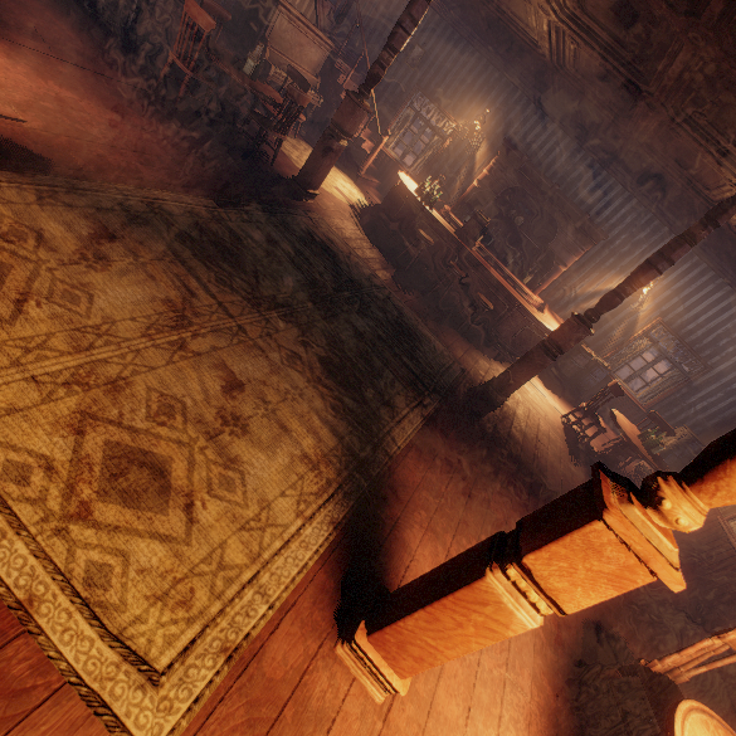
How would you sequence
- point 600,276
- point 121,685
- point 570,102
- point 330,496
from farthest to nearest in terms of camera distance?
point 600,276
point 570,102
point 330,496
point 121,685

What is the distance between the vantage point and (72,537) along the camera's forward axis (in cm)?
175

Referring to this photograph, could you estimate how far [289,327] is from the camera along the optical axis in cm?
384

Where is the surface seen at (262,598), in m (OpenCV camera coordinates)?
(-0.55, 1.19, 2.08)

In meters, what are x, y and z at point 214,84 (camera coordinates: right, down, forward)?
(-2.21, -4.08, 5.81)

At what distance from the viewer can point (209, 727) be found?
165 centimetres

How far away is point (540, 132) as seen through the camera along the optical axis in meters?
9.16

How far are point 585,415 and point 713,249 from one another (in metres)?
4.56

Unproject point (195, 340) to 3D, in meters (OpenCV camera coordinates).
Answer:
(-1.27, -0.20, 2.96)

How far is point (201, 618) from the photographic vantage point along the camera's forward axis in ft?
6.09

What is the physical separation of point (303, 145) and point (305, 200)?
330cm

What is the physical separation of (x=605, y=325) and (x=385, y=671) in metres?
9.76

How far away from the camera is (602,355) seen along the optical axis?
982cm

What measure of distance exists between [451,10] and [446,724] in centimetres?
1240

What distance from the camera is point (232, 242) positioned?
421cm

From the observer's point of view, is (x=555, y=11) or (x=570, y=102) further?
(x=570, y=102)

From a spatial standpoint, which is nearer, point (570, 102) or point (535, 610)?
point (535, 610)

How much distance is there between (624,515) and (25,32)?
6964mm

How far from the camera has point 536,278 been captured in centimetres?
993

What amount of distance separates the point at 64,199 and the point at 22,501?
7.92ft

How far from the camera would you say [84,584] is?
1.68 m

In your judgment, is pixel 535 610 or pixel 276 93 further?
pixel 276 93

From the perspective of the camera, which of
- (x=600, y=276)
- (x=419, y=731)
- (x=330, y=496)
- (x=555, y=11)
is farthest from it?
(x=600, y=276)
